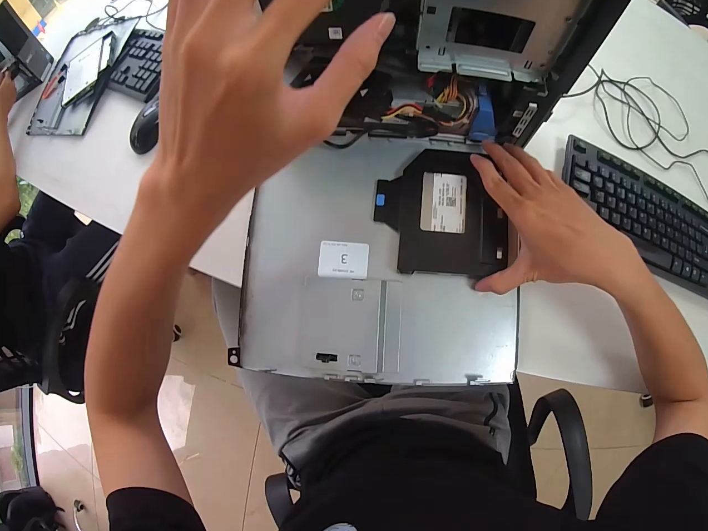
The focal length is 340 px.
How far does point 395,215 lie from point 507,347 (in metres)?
0.181

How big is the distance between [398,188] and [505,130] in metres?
0.141

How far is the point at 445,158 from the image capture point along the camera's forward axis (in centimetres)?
33.9

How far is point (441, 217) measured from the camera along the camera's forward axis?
33.3 cm

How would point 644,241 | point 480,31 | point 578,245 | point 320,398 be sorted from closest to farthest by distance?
point 578,245 → point 480,31 → point 644,241 → point 320,398

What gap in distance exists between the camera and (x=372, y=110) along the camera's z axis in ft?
0.953

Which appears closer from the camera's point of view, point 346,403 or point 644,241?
point 644,241

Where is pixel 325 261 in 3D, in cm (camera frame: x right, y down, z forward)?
(-2.9, -0.3, 35.1)

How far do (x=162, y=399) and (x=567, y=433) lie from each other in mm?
1319

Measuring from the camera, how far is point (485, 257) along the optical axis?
320mm

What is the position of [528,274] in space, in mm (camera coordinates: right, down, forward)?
(155, 10, 277)

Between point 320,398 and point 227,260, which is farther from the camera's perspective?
point 320,398

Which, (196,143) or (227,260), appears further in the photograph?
(227,260)

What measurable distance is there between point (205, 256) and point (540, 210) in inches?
13.23

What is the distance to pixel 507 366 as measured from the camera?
319 mm

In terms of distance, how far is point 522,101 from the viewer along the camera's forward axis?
0.275 meters

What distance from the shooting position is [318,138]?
0.510 ft

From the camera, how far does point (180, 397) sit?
1093 mm

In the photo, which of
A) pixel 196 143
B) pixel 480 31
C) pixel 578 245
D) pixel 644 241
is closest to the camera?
pixel 196 143

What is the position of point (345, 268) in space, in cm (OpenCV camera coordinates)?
(-0.8, 0.3, 34.8)

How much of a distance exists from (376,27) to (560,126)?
363 mm

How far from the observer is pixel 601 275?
21.7cm

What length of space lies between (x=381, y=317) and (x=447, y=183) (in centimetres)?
15.2
